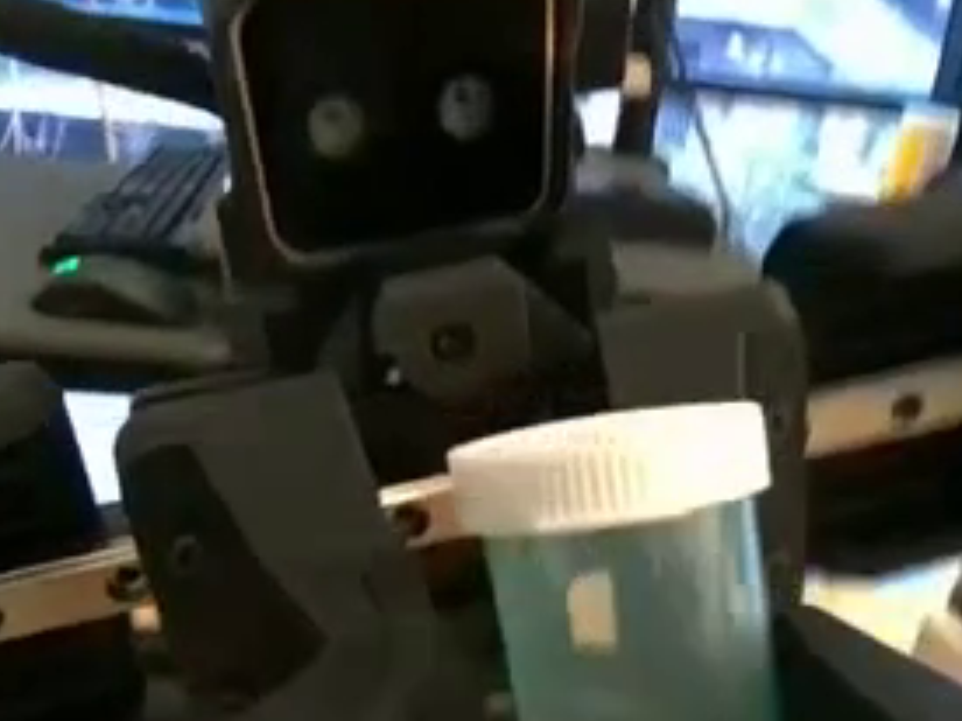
Work out how long the white cap at (610,470) is. Answer: Approximately 1.0 in.
Estimate how far from the lens the white cap at (610,470) is. Answer: Approximately 3.4 in.
